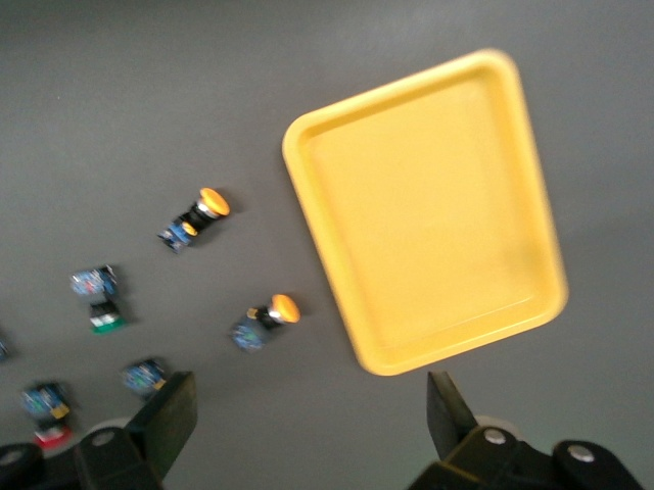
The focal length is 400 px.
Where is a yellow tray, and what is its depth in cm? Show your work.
Location: (429, 204)
Endpoints: (389, 84), (484, 344)
Apparent size = √((484 − 389)² + (344 − 84)²) = 277 px
Actual size ≈ 33.1 cm
Depth = focal length × actual size / apparent size = 400 × 33.1 / 277 = 47.8 cm
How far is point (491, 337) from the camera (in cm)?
49.1
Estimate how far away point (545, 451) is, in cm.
57.2
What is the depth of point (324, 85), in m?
0.445
